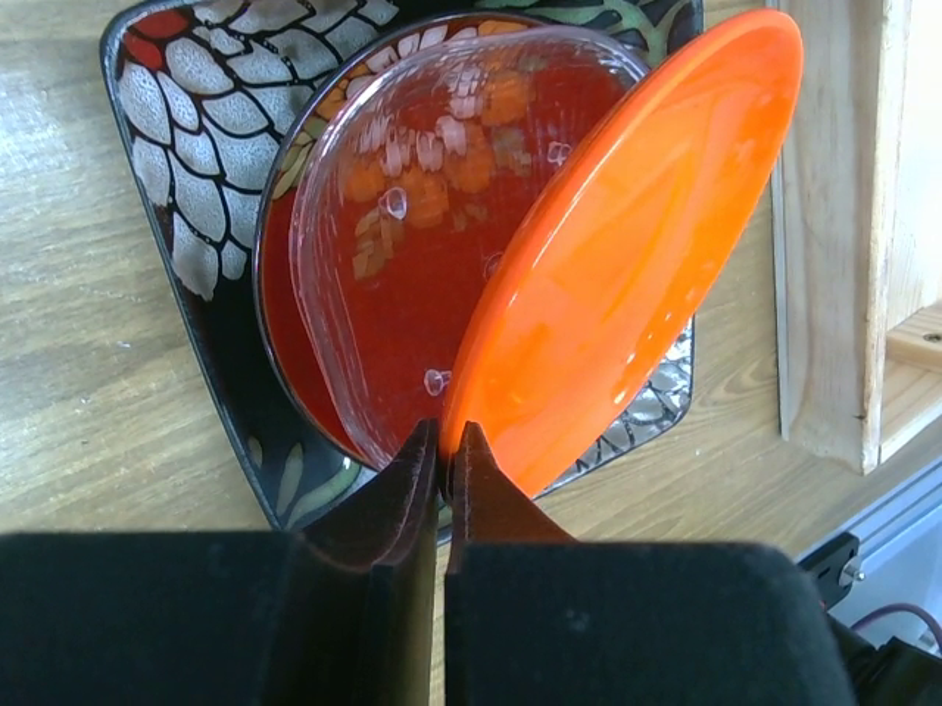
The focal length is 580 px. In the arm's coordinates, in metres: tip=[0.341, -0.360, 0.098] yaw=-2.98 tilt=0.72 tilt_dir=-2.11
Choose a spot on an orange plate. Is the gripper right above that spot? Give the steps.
Orange plate: pixel (577, 319)
Where the gripper would land: (398, 387)
Gap right in the picture: about 0.056 m
Gap up in the picture: about 0.018 m
Picture right, in the arm's axes = (cos(yaw), sin(yaw)) = (cos(-2.98), sin(-2.98)) = (-0.987, -0.161)
Picture up, in the arm's axes = (-sin(yaw), cos(yaw)) = (0.161, -0.987)
Move = gap right * picture right + gap up * picture up = 0.056 * (-0.987, -0.161) + 0.018 * (0.161, -0.987) = (-0.052, -0.027) m
Target = tip + move = (0.341, -0.360) + (-0.052, -0.027) = (0.289, -0.387) m
Distance to move = sqrt((-0.052)^2 + (-0.027)^2) = 0.059 m
Lined up (within 0.02 m)? 0.059 >= 0.02, so no
